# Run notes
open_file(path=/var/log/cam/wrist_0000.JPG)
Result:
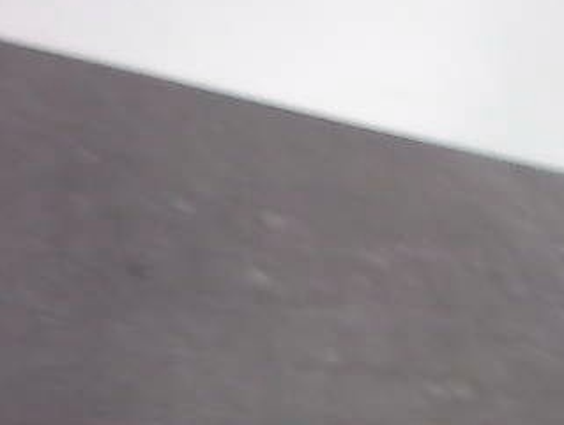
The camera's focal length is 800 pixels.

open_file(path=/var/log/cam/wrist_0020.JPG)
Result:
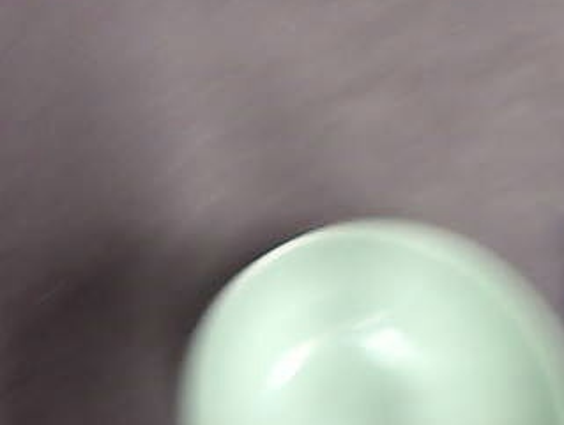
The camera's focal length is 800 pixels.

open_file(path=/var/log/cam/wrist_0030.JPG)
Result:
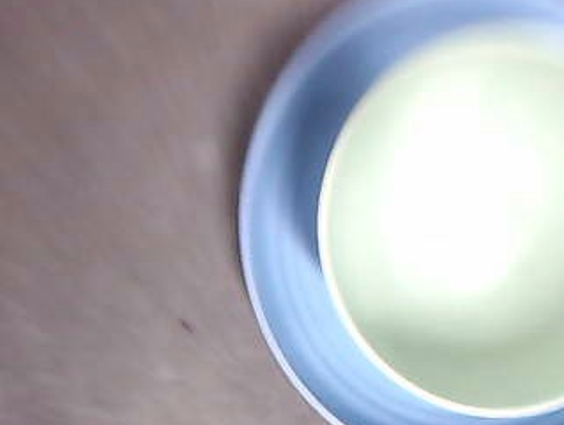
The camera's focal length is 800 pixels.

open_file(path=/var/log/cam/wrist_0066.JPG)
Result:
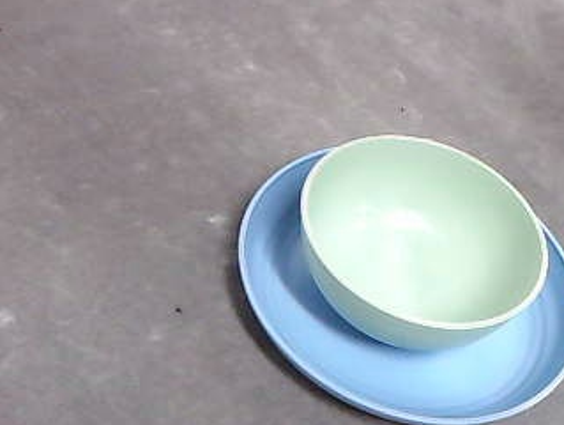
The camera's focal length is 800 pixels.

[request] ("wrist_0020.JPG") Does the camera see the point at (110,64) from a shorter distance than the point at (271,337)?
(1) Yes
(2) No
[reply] 2
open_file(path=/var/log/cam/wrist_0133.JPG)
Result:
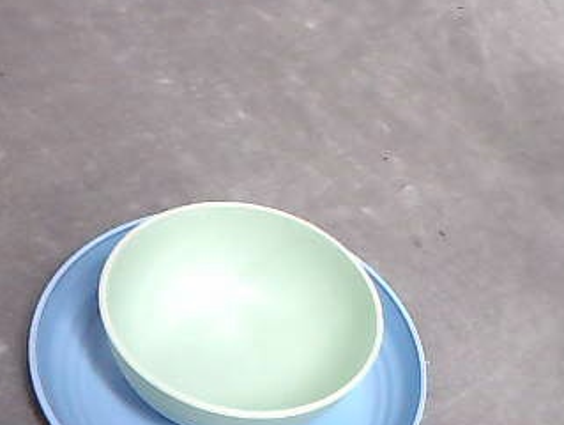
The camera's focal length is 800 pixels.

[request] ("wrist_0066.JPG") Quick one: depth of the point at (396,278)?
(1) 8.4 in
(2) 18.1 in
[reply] 2
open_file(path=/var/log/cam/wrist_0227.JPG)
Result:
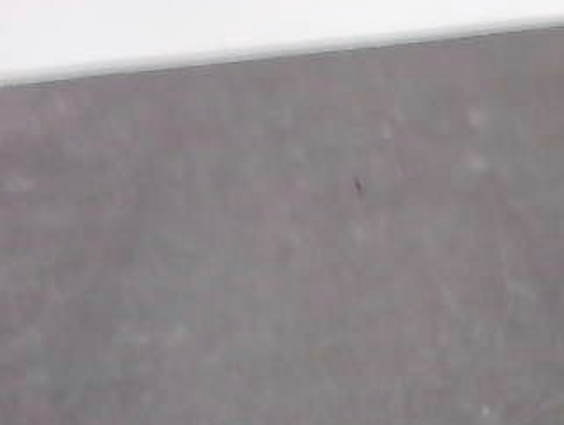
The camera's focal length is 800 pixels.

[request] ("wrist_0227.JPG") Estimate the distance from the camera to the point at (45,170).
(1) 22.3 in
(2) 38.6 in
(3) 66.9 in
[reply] 1
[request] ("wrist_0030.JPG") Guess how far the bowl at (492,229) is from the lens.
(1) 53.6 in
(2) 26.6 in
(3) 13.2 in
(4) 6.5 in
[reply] 3
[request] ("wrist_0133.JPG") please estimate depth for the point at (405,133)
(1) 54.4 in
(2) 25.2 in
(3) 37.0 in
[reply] 2
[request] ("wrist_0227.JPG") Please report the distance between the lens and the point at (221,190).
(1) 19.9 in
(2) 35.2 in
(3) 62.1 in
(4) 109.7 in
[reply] 1
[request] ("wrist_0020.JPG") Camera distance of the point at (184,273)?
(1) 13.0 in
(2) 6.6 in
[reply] 1
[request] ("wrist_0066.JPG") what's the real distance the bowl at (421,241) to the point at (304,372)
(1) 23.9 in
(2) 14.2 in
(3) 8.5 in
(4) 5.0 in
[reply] 4
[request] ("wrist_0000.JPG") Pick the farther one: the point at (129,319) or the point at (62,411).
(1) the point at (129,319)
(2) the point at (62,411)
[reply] 1
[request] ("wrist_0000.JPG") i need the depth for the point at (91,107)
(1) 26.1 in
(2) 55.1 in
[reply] 1
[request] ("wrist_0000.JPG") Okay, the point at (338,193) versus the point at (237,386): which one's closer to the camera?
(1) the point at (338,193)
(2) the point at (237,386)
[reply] 2
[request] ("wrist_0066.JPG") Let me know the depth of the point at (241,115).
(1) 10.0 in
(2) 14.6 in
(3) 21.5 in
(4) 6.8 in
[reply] 3
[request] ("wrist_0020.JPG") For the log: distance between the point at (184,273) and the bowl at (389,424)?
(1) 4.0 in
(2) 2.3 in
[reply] 1
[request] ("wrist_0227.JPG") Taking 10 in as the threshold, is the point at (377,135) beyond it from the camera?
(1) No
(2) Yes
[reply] 2
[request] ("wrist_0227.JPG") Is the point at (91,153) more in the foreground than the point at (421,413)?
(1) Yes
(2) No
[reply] 2
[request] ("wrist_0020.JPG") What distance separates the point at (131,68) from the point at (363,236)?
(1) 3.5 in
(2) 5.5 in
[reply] 2
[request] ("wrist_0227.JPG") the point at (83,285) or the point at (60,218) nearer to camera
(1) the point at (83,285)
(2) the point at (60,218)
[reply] 1
